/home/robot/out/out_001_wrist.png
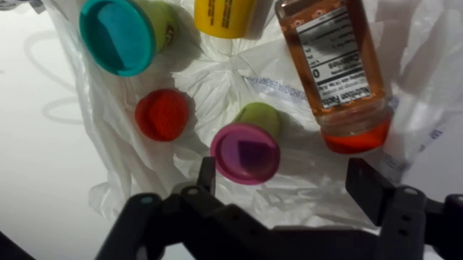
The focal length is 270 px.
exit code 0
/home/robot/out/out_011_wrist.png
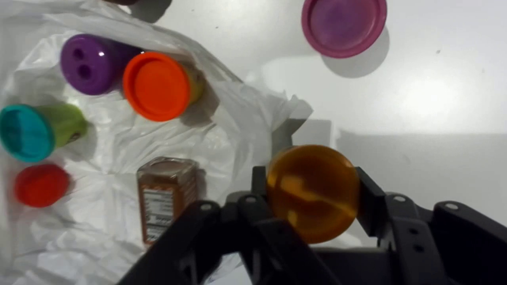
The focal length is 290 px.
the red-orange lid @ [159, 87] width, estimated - 5.3 cm
